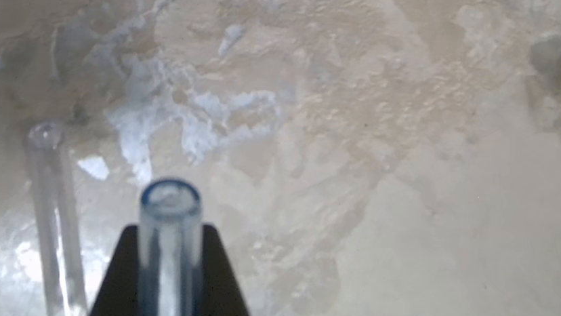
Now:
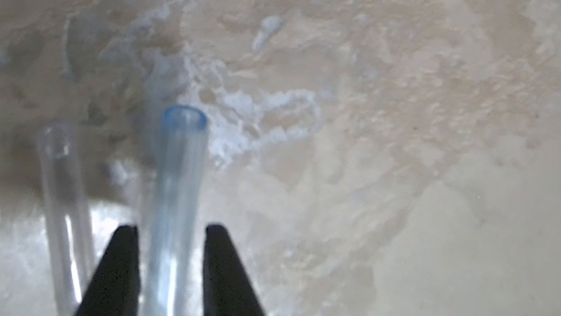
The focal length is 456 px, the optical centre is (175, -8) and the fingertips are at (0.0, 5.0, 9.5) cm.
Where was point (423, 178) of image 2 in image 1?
[376, 172]
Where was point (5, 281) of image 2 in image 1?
out of view
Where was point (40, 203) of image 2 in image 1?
[30, 198]
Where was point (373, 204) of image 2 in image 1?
[333, 197]
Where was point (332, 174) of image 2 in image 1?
[294, 169]
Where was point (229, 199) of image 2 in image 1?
[202, 193]
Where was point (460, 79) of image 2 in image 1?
[403, 80]
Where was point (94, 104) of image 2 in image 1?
[79, 105]
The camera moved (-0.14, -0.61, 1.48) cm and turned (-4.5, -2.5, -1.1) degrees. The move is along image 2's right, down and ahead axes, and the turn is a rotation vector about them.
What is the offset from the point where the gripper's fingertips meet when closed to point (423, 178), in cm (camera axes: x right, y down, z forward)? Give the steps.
Same point in image 1: (376, 172)
Lens distortion: small
Without the rotation = (376, 172) rotated by (4.5, 2.5, 1.1) degrees = (391, 139)
Shift in y = 139 - 178 = -39 px
Pixels from centre = 139 - (-8) = 147 px
Depth = (focal length * move down - pixels from centre * move ahead) / shift = (456 * (-0.61) - 147 * 1.48) / (-39) = (-278.16 - 217.56) / (-39) = -495.72 / (-39) = 12.7 cm
Right of the camera ~ 6.9 cm
Down from the camera ~ 4.9 cm
Offset = (right, down, depth) - fingertips = (6.9, 4.9, 12.7) - (0.0, 5.0, 9.5) = (6.9, -0.1, 3.2) cm
Between the fingers? no
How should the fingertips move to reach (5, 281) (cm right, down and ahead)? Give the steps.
Same point in image 1: out of view, so can't triangulate
Depth by eye ~ 10.0 cm
Right of the camera ~ -3.7 cm
Down from the camera ~ 6.0 cm
Offset = (right, down, depth) - fingertips = (-3.7, 6.0, 10.0) - (0.0, 5.0, 9.5) = (-3.7, 1.0, 0.5) cm
Between the fingers? maybe
